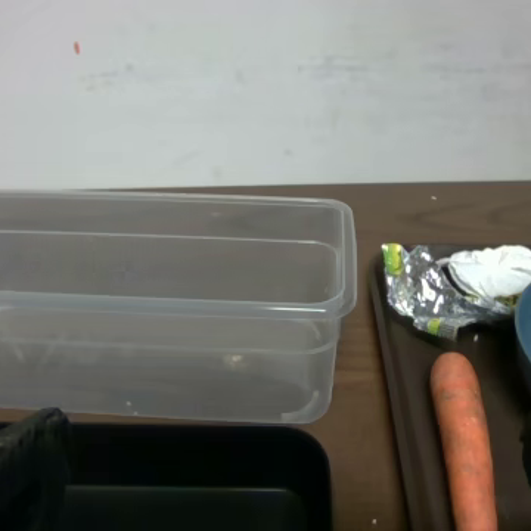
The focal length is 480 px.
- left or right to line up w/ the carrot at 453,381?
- Right.
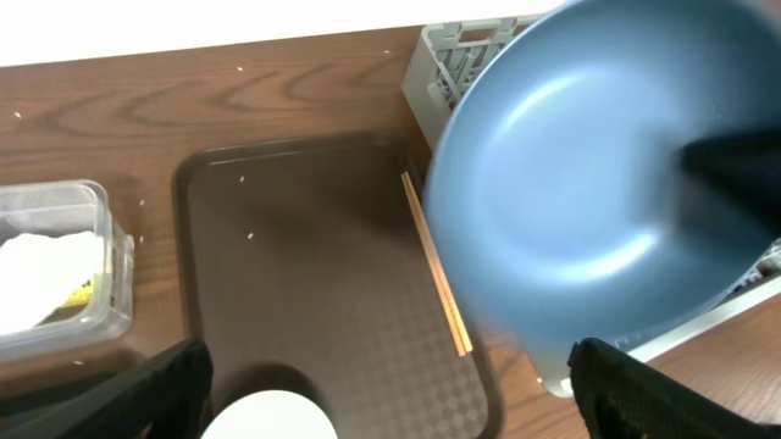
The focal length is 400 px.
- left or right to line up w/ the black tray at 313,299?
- Left.
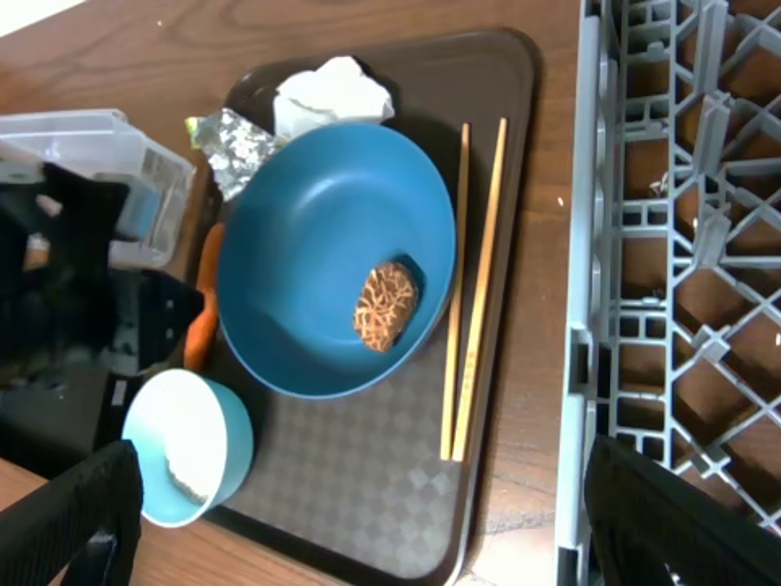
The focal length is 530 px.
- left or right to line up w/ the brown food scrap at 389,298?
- Right.
